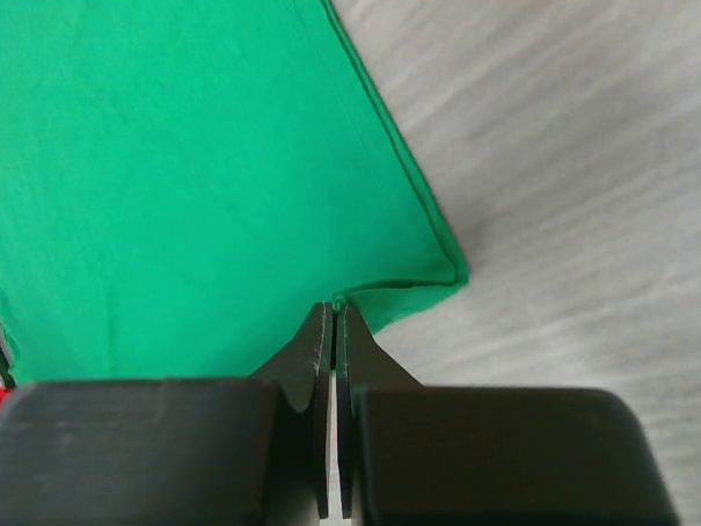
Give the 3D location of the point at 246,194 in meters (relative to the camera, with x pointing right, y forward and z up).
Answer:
(-0.060, 0.260, 0.040)

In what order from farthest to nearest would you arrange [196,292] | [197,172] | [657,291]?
[196,292] → [197,172] → [657,291]

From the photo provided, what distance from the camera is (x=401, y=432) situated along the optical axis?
1.29 inches

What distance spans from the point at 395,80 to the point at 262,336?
17.2 cm

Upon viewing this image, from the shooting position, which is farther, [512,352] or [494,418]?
[512,352]

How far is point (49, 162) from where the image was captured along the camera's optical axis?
14.80 inches

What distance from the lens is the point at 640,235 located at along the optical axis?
0.531 ft

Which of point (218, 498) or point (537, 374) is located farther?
point (537, 374)

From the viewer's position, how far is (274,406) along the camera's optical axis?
40 millimetres

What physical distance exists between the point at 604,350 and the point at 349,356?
0.430ft

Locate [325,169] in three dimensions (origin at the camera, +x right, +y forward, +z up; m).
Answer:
(-0.013, 0.226, 0.046)

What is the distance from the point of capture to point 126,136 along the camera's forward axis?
0.31m

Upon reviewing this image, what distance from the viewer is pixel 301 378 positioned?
0.08m

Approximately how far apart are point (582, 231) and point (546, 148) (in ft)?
0.11

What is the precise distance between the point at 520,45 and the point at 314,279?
147mm

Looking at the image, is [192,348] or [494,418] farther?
[192,348]

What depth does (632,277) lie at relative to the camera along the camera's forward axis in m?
0.17

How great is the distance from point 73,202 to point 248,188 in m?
0.21

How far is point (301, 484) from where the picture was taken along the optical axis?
6.2 centimetres

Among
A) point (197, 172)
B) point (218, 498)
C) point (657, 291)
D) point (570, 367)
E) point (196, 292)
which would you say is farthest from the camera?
point (196, 292)

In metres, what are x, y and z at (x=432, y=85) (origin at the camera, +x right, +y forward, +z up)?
(0.034, 0.188, 0.074)

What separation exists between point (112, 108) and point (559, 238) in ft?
0.96

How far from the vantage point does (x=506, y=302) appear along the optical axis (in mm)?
196
